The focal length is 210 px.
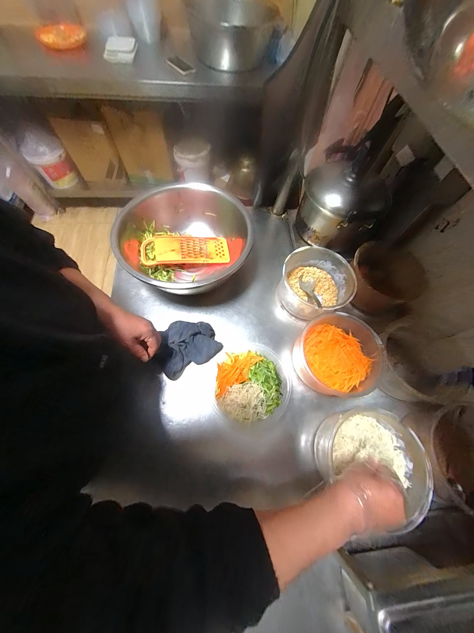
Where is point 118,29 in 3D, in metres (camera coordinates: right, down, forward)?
(-0.621, -1.497, 1.101)

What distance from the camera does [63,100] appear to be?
119.1 cm

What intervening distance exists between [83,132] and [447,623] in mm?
2182

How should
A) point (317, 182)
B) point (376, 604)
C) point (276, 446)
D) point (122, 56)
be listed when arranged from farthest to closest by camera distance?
point (122, 56) → point (317, 182) → point (276, 446) → point (376, 604)

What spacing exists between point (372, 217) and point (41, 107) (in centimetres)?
188.3

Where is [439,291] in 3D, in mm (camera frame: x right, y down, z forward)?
(504, -62, 527)

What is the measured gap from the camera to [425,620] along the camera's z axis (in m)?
0.246

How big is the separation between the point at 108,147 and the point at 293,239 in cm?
148.7

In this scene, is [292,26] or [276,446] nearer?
[276,446]

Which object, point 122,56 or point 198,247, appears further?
point 122,56

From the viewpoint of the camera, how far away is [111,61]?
1.092 metres

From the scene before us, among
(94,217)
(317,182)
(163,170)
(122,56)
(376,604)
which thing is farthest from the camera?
(94,217)

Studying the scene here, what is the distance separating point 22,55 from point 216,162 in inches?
43.82

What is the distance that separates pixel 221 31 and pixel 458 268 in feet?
4.810

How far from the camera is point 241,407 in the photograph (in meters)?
0.412

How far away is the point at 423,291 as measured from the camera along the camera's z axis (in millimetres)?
559

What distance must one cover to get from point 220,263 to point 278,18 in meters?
1.544

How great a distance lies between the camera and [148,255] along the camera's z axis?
592 millimetres

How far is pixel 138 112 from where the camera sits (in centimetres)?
122.2

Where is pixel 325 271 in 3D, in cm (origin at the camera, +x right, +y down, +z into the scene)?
(24.5, -12.5, 58.6)

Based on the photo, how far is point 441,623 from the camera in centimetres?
24.7

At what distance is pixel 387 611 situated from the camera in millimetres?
243
